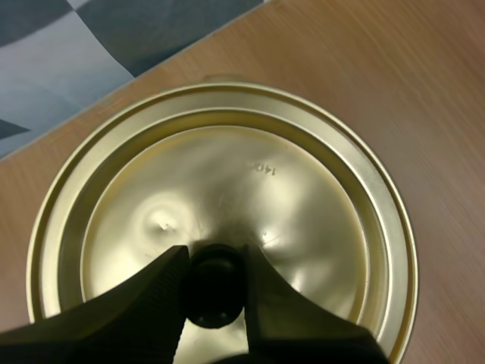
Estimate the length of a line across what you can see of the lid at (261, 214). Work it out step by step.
Actual size ~ 16.9 cm
Endpoints: (49, 191), (410, 231)
Size in pixels = sqrt((410 - 49)**2 + (231 - 191)**2) = 363 px
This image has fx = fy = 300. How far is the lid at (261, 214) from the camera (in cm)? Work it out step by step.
Depth = focal length * actual size / size in pixels = 300 * 16.9 / 363 = 14.0 cm
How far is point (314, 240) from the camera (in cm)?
14.5
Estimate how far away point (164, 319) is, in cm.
9.4
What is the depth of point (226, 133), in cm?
14.9
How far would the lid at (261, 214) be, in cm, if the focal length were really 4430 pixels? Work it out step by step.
Depth = focal length * actual size / size in pixels = 4430 * 16.9 / 363 = 206.2 cm
